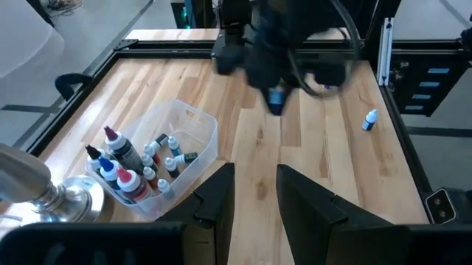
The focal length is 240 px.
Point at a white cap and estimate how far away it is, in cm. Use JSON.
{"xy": [163, 184], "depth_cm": 38.9}
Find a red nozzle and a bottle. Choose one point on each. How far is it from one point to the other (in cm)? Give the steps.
Red nozzle: at (112, 135), depth ≈ 37.0 cm
Bottle: at (123, 151), depth ≈ 38.4 cm
Gap across the image ≈ 2.7 cm
Depth gap = 38.4 − 37.0 = 1.4 cm
Total distance = √(gap across the image² + depth gap²) = √(2.7² + 1.4²) = 3.0 cm
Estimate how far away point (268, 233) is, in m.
0.37
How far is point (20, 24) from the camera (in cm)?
19.3
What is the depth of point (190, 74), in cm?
66.5
